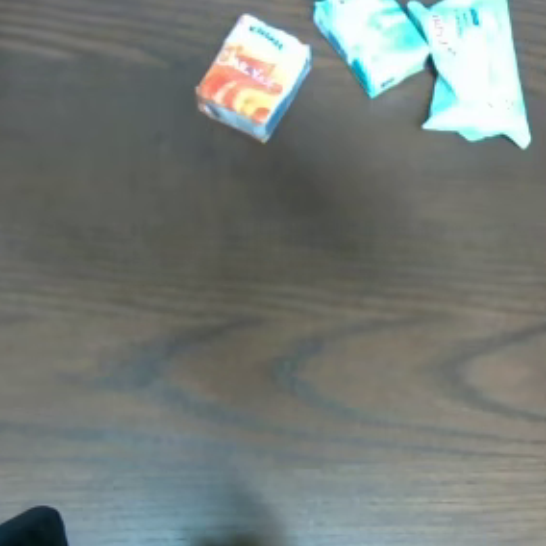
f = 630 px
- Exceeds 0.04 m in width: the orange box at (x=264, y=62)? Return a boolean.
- True
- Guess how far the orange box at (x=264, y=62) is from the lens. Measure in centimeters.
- 42.1 cm
